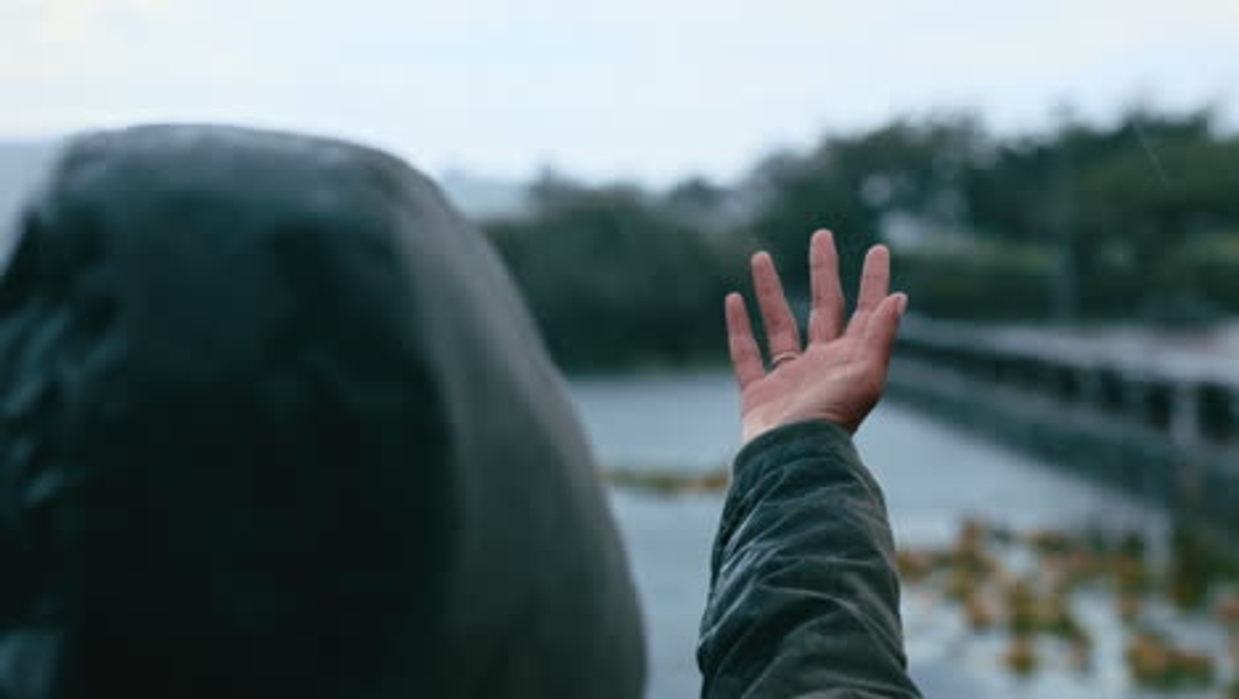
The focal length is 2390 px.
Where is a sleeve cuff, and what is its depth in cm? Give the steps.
Position in the image: (792, 443)
Opposite edges: (737, 459), (848, 432)
Apparent span = sqrt((848 - 737)**2 + (459 - 432)**2) = 114 px
Real span ~ 9.0 cm
Distance from the camera = focal length * real span / apparent span = 2390 * 9.0 / 114 = 188.7 cm
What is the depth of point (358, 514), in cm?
154.6
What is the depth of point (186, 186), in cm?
156.4
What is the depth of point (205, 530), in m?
1.53
